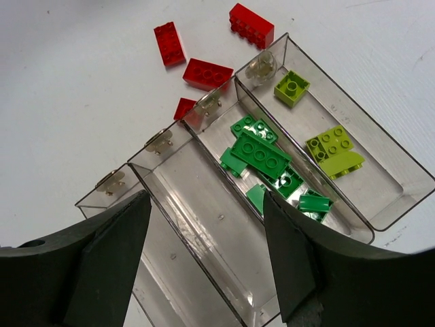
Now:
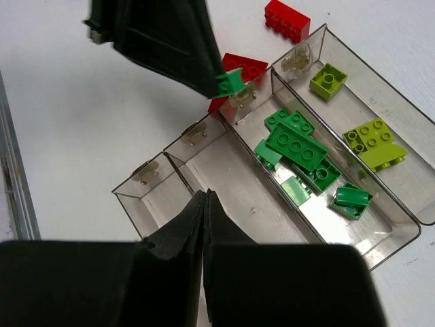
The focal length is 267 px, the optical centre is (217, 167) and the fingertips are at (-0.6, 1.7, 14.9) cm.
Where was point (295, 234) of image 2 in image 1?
[260, 240]
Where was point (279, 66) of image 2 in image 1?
[243, 74]
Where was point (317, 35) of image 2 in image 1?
[280, 43]
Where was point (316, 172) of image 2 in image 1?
[280, 179]
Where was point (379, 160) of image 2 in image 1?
[339, 167]
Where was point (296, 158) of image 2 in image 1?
[261, 166]
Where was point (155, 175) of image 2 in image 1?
[121, 185]
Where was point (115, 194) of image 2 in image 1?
[79, 207]
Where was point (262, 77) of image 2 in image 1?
[227, 84]
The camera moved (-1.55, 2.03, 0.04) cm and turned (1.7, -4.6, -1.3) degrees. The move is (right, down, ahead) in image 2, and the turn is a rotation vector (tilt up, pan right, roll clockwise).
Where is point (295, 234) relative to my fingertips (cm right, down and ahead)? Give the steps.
Match in image 1: (260, 240)
Lens distortion: small
Without the rotation = (260, 240) rotated by (-1.7, 4.6, 1.3) degrees = (281, 251)
Shift in y = 251 − 234 = 17 px
Pixels from centre = 251 − 167 = 84 px
Depth = (focal length × move down − pixels from centre × move ahead) ÷ shift = (267 × 2.03 − 84 × 0.04) ÷ 17 = (542.01 − 3.36) ÷ 17 = 538.65 ÷ 17 = 31.7 cm
Right of the camera = (x − centre x) × depth ÷ focal length = (295 − 217) × 31.7 ÷ 267 = 9.3 cm
Down from the camera = (y − centre y) × depth ÷ focal length = (234 − 167) × 31.7 ÷ 267 = 8.0 cm
Offset = (right, down, depth) − fingertips = (9.3, 8.0, 31.7) − (-0.6, 1.7, 14.9) = (9.9, 6.3, 16.8) cm
Between the fingers? no
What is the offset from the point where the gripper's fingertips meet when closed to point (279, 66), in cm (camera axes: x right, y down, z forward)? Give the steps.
Match in image 1: (243, 74)
Lens distortion: small
Without the rotation = (243, 74) rotated by (-1.7, 4.6, 1.3) degrees = (267, 83)
Shift in y = 83 − 66 = 17 px
Pixels from centre = 83 − 167 = -84 px
Depth = (focal length × move down − pixels from centre × move ahead) ÷ shift = (267 × 2.03 − (-84) × 0.04) ÷ 17 = (542.01 − (-3.36)) ÷ 17 = 545.37 ÷ 17 = 32.1 cm
Right of the camera = (x − centre x) × depth ÷ focal length = (279 − 217) × 32.1 ÷ 267 = 7.5 cm
Down from the camera = (y − centre y) × depth ÷ focal length = (66 − 167) × 32.1 ÷ 267 = -12.1 cm
Offset = (right, down, depth) − fingertips = (7.5, -12.1, 32.1) − (-0.6, 1.7, 14.9) = (8.1, -13.8, 17.2) cm
Between the fingers? no
